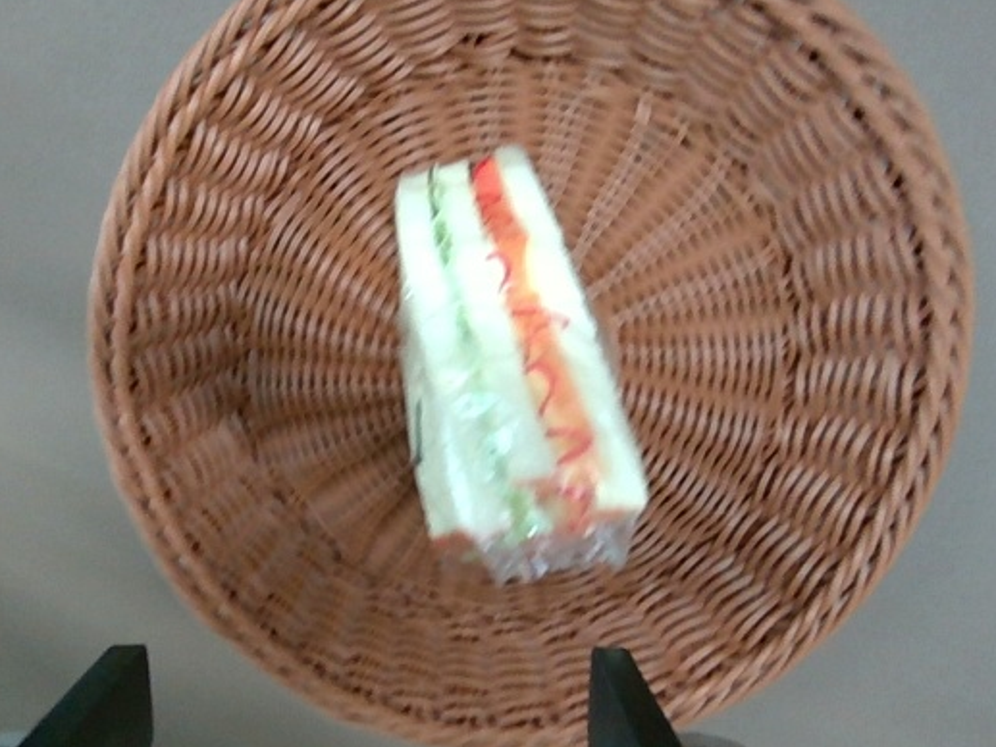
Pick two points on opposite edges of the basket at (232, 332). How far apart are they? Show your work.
Physical size: about 29.1 cm
Edge pixels: (91, 350), (968, 350)
Size in the image = 968 - 91 = 877 px
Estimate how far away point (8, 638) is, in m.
0.35
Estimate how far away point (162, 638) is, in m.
0.34
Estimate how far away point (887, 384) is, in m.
0.26
